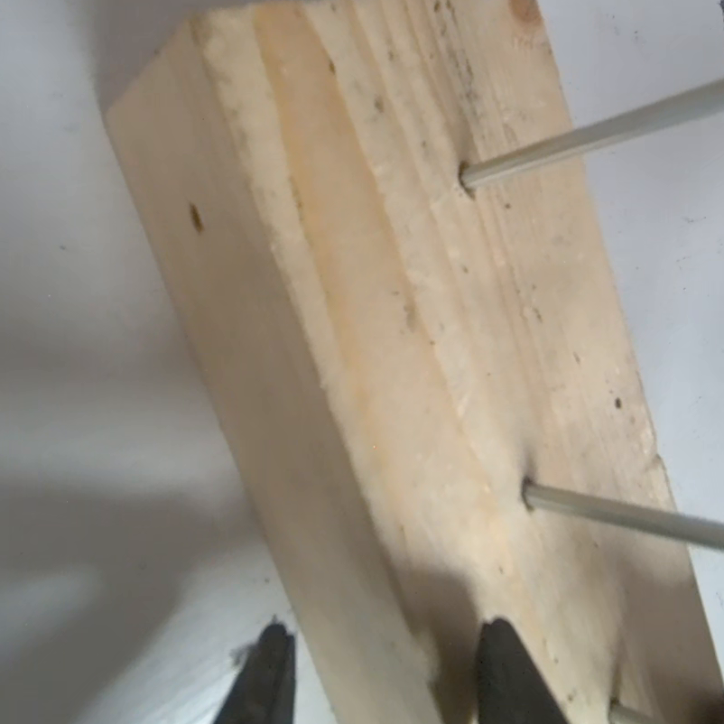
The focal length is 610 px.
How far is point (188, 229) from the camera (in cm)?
9.6
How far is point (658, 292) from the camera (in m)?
0.23
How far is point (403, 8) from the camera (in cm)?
10.2
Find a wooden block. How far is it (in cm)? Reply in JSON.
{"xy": [405, 322], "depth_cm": 9.4}
